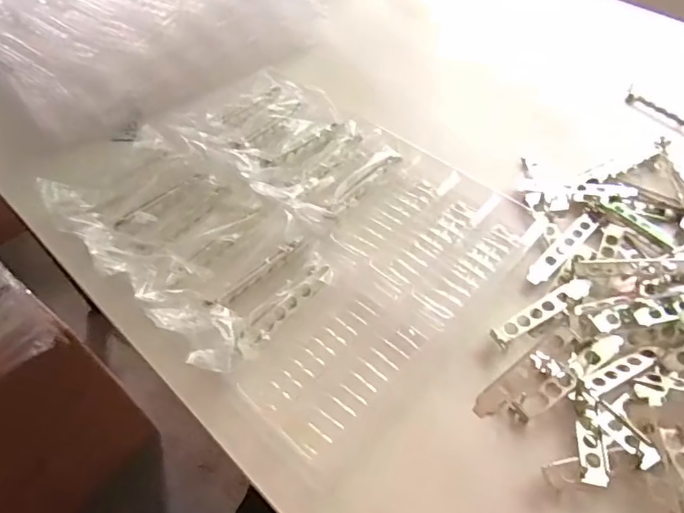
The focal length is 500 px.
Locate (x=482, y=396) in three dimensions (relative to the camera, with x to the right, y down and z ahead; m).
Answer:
(0.121, 0.120, 0.432)

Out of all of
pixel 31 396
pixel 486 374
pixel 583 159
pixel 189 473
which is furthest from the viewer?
pixel 189 473

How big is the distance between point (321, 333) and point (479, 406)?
0.497ft

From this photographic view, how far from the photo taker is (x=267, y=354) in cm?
44.8

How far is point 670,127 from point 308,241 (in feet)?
1.587

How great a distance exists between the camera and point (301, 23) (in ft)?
2.409

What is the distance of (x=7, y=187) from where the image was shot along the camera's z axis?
57.9cm

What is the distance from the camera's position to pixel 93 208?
532mm

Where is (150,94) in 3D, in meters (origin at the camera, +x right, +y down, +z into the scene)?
(-0.244, -0.206, 0.640)

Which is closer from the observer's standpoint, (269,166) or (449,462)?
(449,462)

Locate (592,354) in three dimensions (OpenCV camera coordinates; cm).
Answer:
(22.1, 8.7, 44.4)

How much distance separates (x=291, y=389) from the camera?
0.431 metres

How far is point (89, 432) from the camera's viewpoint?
915 mm

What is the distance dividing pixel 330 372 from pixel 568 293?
241 millimetres

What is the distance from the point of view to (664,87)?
2.170 feet

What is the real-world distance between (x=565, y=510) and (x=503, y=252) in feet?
0.776

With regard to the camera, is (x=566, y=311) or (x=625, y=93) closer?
(x=566, y=311)

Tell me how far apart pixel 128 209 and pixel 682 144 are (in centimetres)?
65.1

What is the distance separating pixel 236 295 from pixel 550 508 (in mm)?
318

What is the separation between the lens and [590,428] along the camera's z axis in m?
0.404

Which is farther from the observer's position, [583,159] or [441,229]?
[583,159]

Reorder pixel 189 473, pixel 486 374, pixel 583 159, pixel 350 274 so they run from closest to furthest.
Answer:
pixel 486 374 < pixel 350 274 < pixel 583 159 < pixel 189 473

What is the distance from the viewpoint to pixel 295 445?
40.8 centimetres
